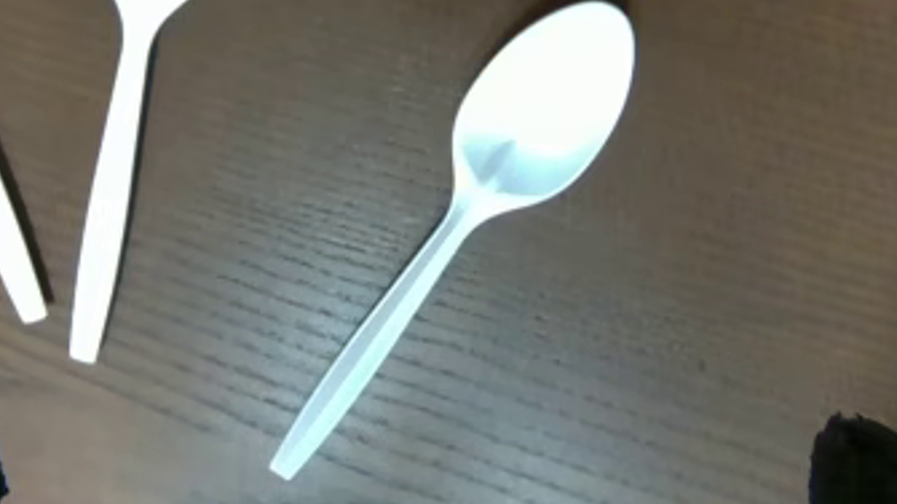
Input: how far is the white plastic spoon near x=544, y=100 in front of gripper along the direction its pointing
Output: 14.1 centimetres
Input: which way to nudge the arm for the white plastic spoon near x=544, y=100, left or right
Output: right
